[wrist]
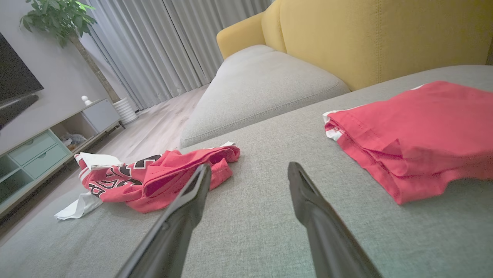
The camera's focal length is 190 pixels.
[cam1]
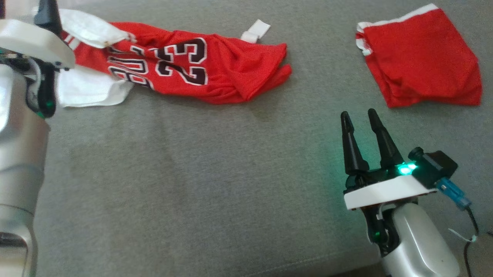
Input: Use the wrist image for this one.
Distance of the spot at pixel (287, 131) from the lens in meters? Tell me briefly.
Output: Around 0.30 metres.
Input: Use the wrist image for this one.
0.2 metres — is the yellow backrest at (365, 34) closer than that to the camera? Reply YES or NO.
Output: NO
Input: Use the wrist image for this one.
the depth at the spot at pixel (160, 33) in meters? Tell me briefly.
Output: Roughly 3.10 metres.
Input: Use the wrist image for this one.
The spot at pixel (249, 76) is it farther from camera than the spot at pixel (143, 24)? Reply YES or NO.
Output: NO
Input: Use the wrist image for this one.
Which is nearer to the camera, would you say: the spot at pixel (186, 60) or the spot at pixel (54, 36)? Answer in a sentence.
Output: The spot at pixel (54, 36) is nearer.
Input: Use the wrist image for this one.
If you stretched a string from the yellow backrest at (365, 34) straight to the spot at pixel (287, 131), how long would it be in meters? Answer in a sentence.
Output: I'd say 0.36 metres.
